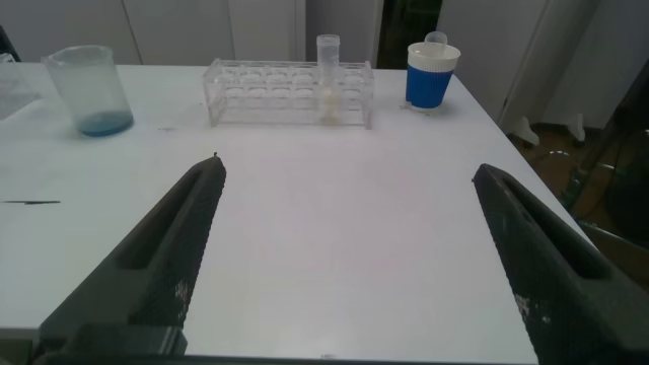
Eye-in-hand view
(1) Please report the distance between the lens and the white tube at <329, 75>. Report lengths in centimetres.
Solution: 46.7
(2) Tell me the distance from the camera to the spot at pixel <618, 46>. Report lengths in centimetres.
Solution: 157.0
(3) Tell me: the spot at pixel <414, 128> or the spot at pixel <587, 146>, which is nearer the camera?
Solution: spot at pixel <414, 128>
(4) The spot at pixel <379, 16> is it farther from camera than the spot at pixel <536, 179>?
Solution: Yes
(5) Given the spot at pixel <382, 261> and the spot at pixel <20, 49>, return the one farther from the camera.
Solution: spot at pixel <20, 49>
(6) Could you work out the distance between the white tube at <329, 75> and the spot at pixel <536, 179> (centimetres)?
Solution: 30.1
